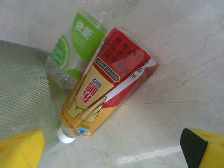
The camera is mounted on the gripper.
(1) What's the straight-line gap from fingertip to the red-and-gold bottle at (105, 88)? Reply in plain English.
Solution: Roughly 0.066 m.
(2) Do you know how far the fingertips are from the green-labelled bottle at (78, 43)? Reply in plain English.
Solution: My estimate: 0.122 m.
